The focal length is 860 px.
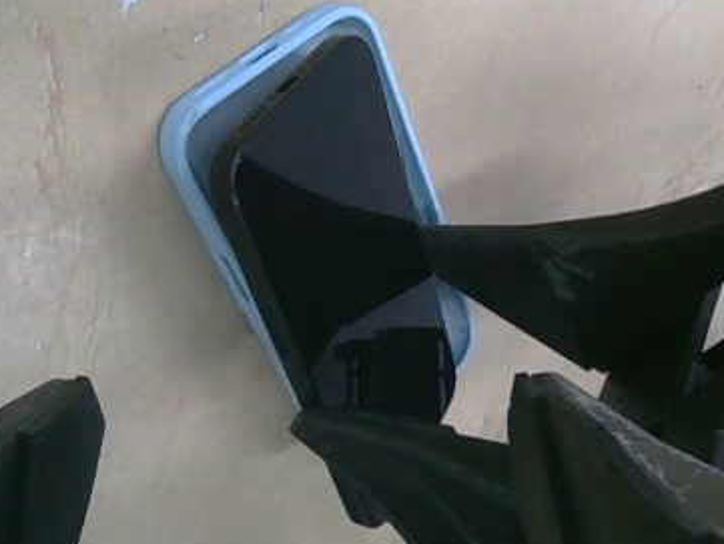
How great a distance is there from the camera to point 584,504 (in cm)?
10.7

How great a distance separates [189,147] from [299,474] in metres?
0.135

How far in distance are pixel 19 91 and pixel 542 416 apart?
14.5 centimetres

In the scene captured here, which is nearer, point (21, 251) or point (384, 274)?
point (21, 251)

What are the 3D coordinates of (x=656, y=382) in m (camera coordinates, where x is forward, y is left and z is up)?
(0.245, -0.083, -0.031)

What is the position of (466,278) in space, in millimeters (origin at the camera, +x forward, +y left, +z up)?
(284, -34, -2)

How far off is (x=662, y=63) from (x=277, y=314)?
224 millimetres

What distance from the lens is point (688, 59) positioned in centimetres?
38.6

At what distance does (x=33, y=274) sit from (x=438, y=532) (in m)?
0.126

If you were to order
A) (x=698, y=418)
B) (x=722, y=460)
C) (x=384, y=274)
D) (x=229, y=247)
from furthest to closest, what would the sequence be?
(x=384, y=274) → (x=229, y=247) → (x=698, y=418) → (x=722, y=460)

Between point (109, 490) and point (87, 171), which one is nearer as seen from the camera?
point (87, 171)

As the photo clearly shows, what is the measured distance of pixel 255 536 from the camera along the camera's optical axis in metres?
0.303

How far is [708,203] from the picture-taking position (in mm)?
235

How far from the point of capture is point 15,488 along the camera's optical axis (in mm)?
110

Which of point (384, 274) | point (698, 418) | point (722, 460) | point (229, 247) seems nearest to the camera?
point (722, 460)

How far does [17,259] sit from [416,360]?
0.445 ft

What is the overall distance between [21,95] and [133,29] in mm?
33

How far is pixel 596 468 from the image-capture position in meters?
0.104

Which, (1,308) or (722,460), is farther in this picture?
(1,308)

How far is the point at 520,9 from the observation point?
1.000 ft

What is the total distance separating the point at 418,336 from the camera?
0.963 ft

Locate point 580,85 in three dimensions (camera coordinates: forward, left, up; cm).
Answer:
(34.0, -8.7, 7.4)

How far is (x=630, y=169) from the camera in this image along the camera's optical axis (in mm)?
383
